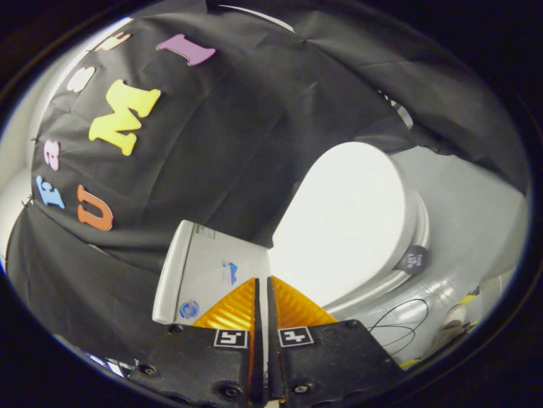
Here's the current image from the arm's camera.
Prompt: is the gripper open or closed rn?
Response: It's closed or very nearly closed, with just a thin gap between the fingers.

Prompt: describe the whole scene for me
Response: A fisheye view looks over a gripper with orange ribbed fingers at a white toilet with its lid down, standing on a grey floor. Black fabric is draped behind it, with colourful cut-out letters on the left side. Some thin dark cable lies on the floor at the lower right.

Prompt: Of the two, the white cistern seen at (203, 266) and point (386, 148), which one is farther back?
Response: Point (386, 148).

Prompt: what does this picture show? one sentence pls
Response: A wide-angle wrist or hand-held camera view of a gripper in front of a white toilet, with black cloth and coloured letters behind it.

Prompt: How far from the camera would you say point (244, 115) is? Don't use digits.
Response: Eighty-two centimetres.

